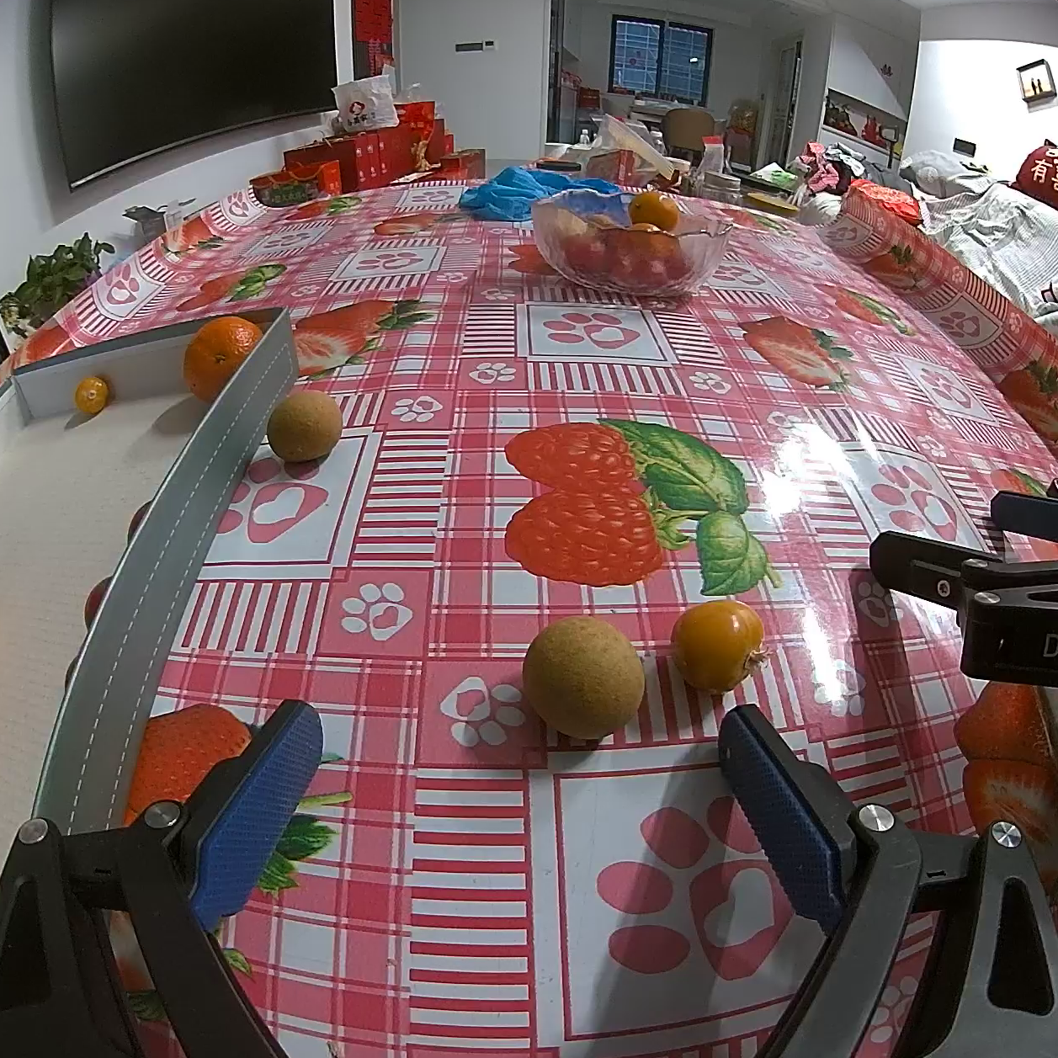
Does a 2 inches opening suffice to grasp the tan round fruit at column 582, row 672 across its width? Return a boolean. true
Range to the small orange fruit at column 717, row 639? Tell me briefly. Its depth is about 4.4 inches.
What's the 3D distance the tan round fruit at column 582, row 672 to the small orange fruit at column 717, row 639? Tell me briefly. 1.3 inches or so.
